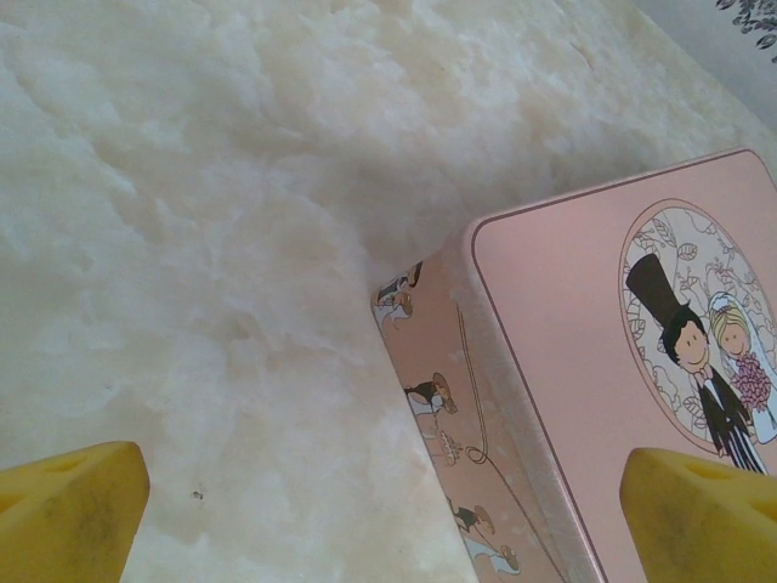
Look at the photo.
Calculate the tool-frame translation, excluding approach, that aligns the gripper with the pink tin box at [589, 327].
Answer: Move 8 centimeters right and 2 centimeters down.
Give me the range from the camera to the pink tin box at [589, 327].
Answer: 18 centimeters or so.
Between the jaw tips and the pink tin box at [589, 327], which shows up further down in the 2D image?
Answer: In the 2D image, the jaw tips appear further down.
